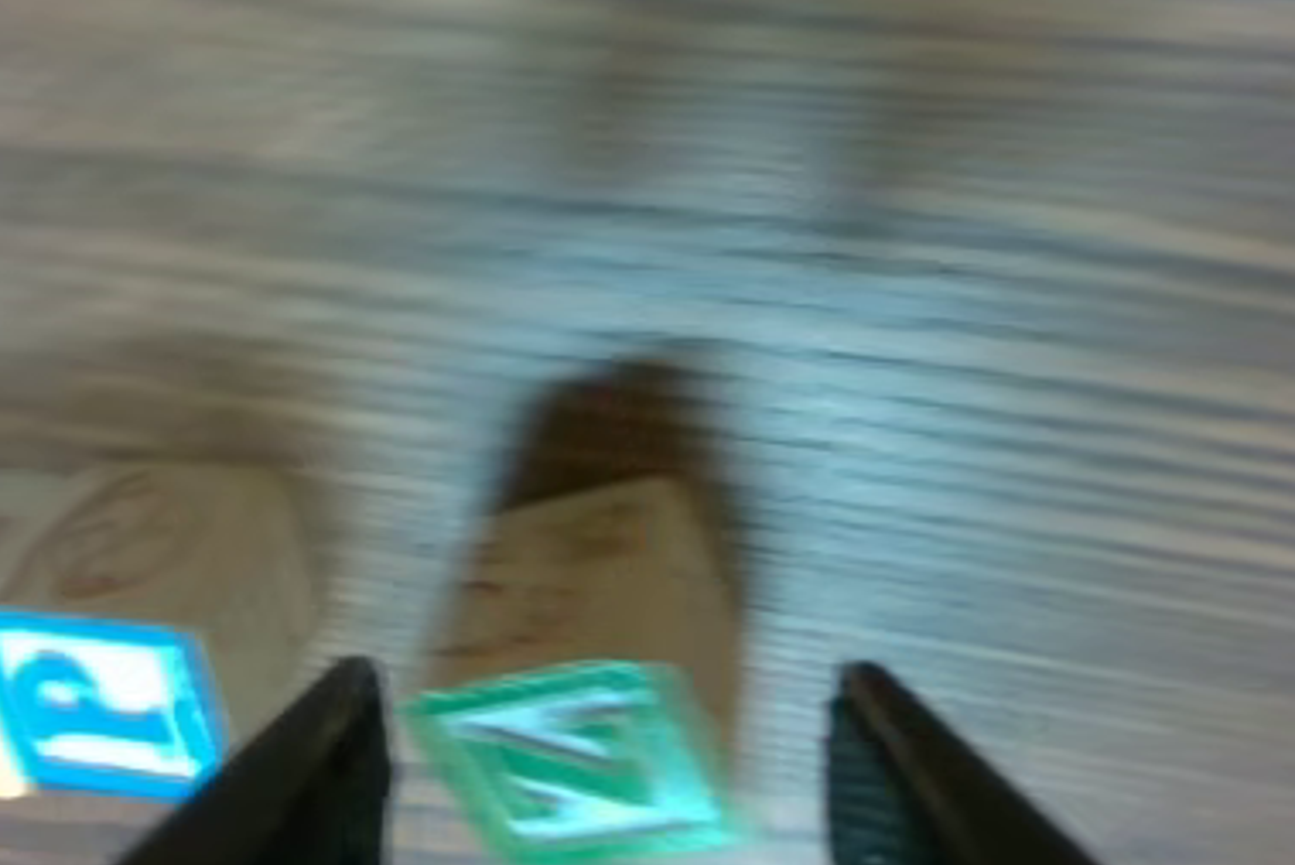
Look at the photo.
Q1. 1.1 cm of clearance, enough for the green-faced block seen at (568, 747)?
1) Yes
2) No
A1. 2)

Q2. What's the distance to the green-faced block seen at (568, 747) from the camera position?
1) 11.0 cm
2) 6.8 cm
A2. 1)

